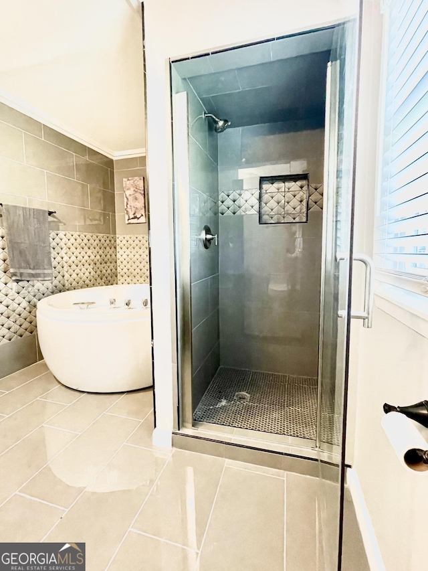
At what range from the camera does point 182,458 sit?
5.04 feet

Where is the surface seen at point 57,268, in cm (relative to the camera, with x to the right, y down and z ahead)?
(-169, -19, 294)

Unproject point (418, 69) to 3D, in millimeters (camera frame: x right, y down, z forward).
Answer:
(592, -626, 793)

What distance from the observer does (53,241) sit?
2.88 meters

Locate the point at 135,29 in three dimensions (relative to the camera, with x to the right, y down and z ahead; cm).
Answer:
(-49, -158, 169)

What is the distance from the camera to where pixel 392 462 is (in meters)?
0.89

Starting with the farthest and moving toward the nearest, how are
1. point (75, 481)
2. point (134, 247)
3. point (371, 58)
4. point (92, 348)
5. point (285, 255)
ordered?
point (134, 247) > point (285, 255) > point (92, 348) > point (75, 481) > point (371, 58)

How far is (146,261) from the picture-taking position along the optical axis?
369cm

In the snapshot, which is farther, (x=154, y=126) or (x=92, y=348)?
(x=92, y=348)

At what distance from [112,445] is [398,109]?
6.86 ft

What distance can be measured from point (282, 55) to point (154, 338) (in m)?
1.64

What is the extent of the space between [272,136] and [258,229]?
798 millimetres

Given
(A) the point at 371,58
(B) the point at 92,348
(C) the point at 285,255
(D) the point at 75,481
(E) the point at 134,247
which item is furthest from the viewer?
(E) the point at 134,247

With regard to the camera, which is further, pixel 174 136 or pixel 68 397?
pixel 68 397

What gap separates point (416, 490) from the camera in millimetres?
711

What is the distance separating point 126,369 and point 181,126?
1701 millimetres

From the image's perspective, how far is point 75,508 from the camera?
123 cm

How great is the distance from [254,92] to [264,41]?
60 centimetres

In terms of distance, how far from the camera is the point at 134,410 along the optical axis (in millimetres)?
1979

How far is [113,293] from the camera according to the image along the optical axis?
3.27 m

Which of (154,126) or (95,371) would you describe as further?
(95,371)

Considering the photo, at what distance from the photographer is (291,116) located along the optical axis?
2.21m

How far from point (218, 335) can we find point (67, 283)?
182cm
